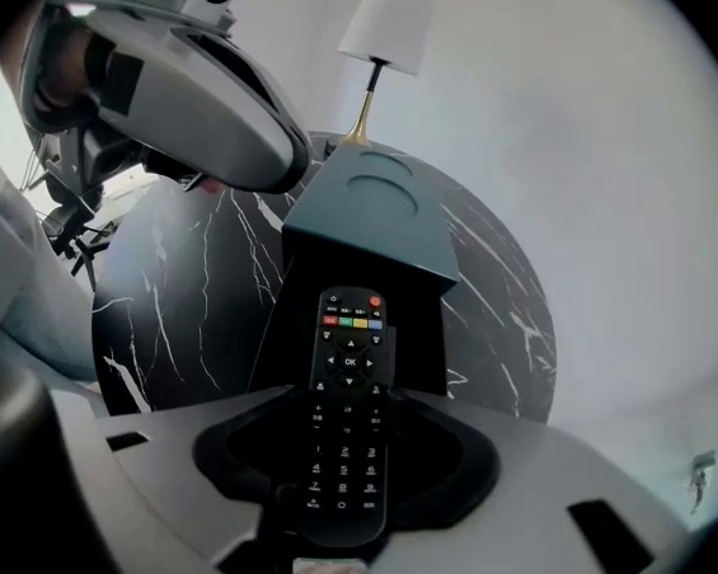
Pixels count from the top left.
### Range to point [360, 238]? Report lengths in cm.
approximately 14.5 centimeters

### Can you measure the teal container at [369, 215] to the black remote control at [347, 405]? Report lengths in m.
approximately 0.147 meters

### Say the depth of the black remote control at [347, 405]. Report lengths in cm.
approximately 9.2 centimeters

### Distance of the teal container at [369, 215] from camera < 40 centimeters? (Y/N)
Y

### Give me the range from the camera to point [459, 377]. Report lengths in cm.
approximately 18.0 centimeters

